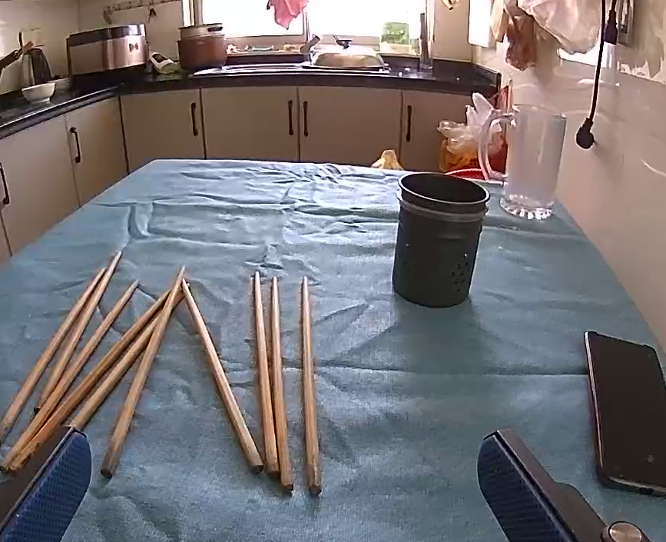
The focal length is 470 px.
(1) Between the surface at (132, 183) and the surface at (335, 504), which is at greater depth?
a) the surface at (132, 183)
b) the surface at (335, 504)
Solution: a)
(2) Between the surface at (381, 224) and the surface at (44, 131), which is at greater depth?
a) the surface at (44, 131)
b) the surface at (381, 224)
Solution: a)
(3) Between the surface at (233, 55) and the surface at (298, 82), which is at greater depth?
a) the surface at (298, 82)
b) the surface at (233, 55)
Solution: b)
(4) Give me the range from the camera to the surface at (282, 30).
a) 2.0 meters
b) 3.3 meters
Solution: a)
(5) So how far is the surface at (298, 82) from the surface at (233, 55)?
a) 0.7 meters
b) 1.2 meters
Solution: a)
